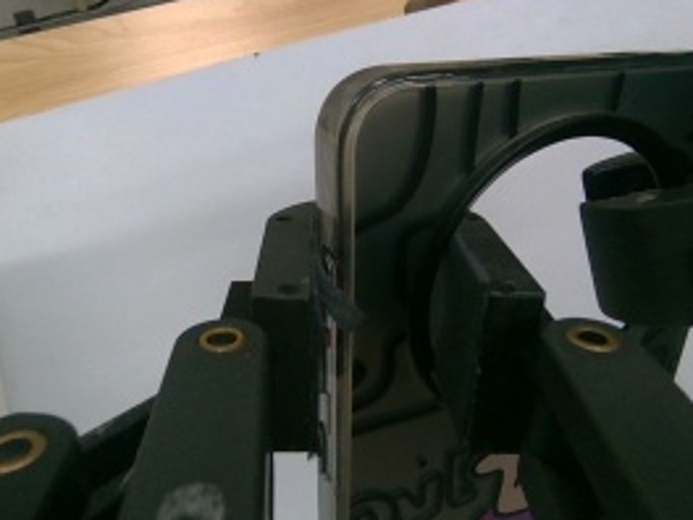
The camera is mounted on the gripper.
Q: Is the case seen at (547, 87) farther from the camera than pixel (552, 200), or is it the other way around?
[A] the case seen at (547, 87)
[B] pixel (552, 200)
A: [B]
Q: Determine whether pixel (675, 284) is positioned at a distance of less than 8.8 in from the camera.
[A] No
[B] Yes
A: [B]
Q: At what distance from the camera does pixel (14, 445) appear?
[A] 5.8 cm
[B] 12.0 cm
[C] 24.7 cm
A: [A]
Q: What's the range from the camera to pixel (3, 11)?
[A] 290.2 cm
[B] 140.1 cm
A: [B]
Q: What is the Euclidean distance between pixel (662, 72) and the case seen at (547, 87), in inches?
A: 0.7 in
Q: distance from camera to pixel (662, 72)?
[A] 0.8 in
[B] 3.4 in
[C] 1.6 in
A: [B]
